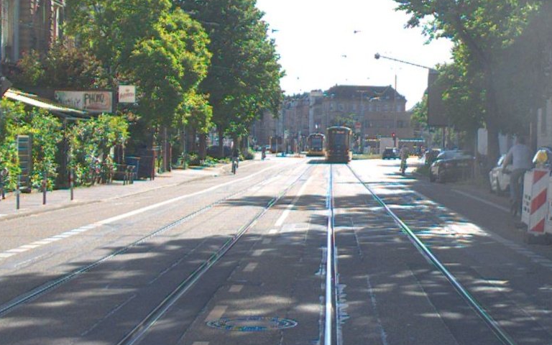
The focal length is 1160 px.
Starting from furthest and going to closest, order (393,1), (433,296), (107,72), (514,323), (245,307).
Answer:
1. (107,72)
2. (393,1)
3. (433,296)
4. (245,307)
5. (514,323)

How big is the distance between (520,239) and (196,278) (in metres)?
7.74

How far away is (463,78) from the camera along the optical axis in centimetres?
5027

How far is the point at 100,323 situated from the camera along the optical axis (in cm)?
1012

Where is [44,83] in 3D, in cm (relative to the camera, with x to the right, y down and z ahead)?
(-1066, -395, 5448)

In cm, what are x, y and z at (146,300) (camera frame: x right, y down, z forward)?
(-127, 120, 1161)

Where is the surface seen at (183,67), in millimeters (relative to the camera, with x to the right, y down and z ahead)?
(-4683, -5118, 59634)

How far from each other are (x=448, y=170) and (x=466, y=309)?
140 feet

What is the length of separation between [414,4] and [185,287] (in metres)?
32.6

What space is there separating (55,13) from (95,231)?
47.6 m

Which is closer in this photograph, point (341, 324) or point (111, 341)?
point (111, 341)

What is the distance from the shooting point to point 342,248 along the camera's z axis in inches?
684

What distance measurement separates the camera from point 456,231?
20948 mm

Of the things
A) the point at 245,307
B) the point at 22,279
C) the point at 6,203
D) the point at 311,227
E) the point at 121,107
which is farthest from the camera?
the point at 121,107

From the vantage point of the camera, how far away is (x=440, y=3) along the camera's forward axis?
41.2 metres

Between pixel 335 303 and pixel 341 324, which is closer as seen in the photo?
pixel 341 324

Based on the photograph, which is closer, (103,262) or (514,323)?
(514,323)

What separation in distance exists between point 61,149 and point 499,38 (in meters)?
16.6

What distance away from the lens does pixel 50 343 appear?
9.11 metres

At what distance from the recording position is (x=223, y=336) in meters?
9.35

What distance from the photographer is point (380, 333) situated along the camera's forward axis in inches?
376

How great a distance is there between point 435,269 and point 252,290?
3.14m

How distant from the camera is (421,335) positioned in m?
9.45
